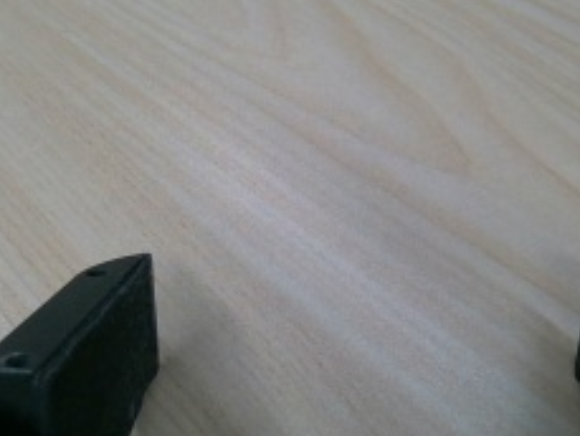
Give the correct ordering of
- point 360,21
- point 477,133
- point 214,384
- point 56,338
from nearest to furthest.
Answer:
1. point 56,338
2. point 214,384
3. point 477,133
4. point 360,21

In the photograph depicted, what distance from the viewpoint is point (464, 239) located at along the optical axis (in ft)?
0.379

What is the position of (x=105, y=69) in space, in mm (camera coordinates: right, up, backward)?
(-47, 38, -146)

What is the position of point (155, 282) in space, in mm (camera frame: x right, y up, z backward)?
(-27, -13, -113)

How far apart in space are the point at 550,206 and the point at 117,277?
9.2 centimetres

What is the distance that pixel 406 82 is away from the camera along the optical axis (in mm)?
140

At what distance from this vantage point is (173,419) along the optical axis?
9.9 cm

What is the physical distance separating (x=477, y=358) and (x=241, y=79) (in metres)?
0.087

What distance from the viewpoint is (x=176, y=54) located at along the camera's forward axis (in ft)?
0.485

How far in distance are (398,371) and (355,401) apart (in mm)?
10

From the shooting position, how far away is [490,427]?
9.6 cm

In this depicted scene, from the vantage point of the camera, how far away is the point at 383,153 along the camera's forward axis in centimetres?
12.8

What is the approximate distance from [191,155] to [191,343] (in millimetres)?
45

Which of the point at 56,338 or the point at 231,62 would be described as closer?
the point at 56,338

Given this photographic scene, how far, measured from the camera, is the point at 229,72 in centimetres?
14.3

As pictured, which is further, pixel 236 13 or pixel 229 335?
pixel 236 13

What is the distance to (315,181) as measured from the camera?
12.5cm

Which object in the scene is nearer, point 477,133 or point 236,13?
point 477,133

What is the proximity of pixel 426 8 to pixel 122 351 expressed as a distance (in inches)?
4.92

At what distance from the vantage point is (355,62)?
144 millimetres

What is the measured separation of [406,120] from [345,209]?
0.097 ft

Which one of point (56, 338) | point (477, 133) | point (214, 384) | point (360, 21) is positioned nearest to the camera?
point (56, 338)

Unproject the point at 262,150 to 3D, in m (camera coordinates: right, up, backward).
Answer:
(-0.006, 0.016, -0.130)
